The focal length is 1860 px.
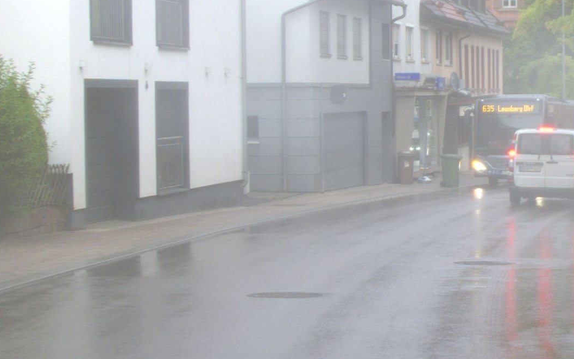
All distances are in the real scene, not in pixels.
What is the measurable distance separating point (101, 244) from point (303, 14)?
76.2ft

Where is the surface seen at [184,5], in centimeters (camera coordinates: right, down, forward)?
(-207, -351, 3785)

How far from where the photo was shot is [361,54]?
55.2 metres

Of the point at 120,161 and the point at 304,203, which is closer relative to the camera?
the point at 120,161

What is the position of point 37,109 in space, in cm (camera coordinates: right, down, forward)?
(-375, -104, 2819)

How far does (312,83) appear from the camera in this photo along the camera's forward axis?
165 ft

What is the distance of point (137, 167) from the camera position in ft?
116

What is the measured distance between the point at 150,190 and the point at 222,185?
4791 mm

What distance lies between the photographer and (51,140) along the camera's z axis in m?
28.7

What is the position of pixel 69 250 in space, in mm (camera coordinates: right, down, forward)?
(-3107, 1010, 26820)

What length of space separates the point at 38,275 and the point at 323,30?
93.2 ft

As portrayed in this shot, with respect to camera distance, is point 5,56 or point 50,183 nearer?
point 50,183

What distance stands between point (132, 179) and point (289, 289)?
1608cm

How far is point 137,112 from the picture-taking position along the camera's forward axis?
35253 mm

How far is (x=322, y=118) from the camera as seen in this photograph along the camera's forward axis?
50409mm

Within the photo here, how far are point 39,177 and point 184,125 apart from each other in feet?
30.8

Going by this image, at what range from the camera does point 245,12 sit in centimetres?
4172

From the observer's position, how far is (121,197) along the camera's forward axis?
115 ft

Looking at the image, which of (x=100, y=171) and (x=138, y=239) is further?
(x=100, y=171)

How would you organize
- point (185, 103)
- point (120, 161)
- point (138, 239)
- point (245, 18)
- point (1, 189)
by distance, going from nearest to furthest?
point (1, 189) < point (138, 239) < point (120, 161) < point (185, 103) < point (245, 18)

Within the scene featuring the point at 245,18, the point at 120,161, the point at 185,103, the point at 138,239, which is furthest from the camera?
the point at 245,18

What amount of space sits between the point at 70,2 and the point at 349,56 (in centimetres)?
2212

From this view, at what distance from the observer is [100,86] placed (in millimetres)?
32284
